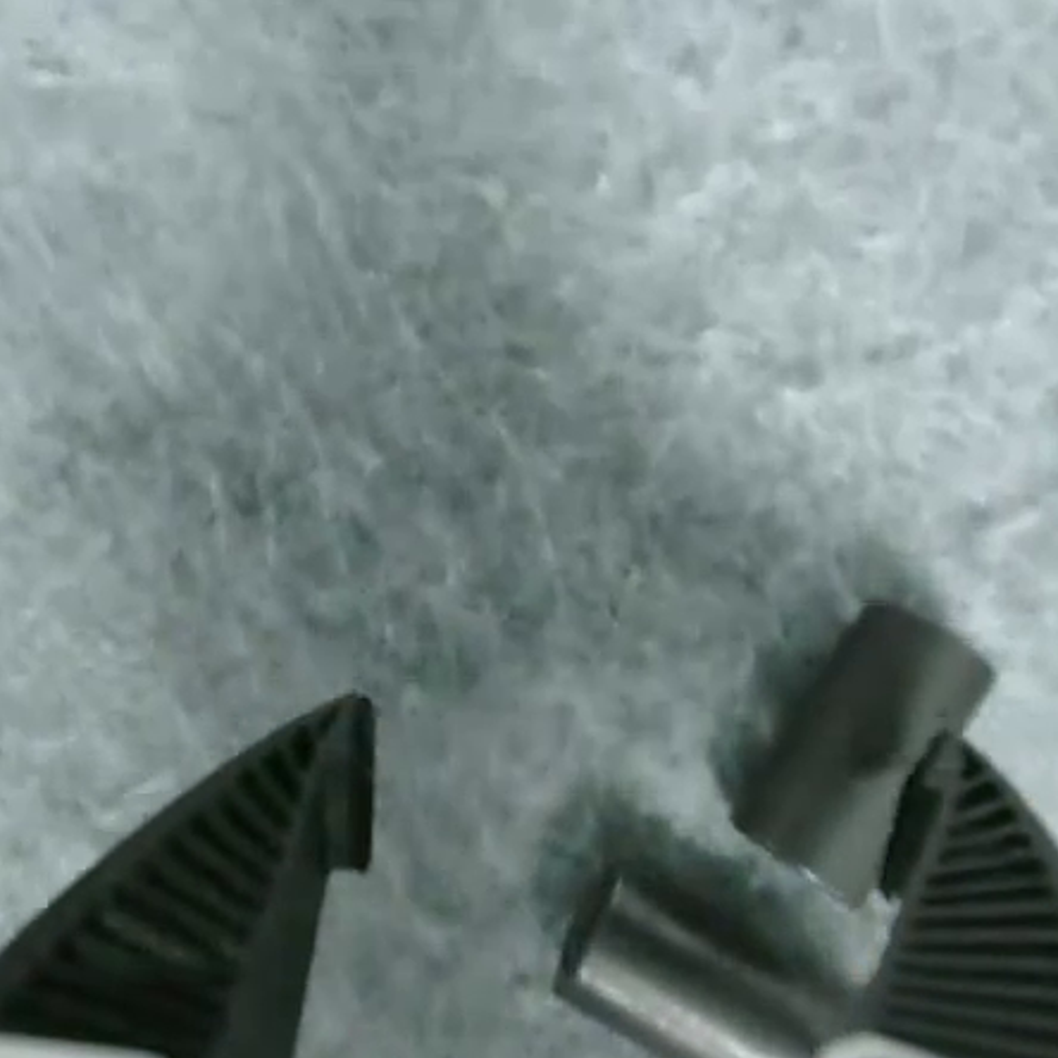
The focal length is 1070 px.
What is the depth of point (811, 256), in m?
0.152
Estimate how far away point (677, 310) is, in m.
0.152
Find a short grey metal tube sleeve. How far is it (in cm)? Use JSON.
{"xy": [856, 737], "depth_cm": 13.0}
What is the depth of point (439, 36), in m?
0.161
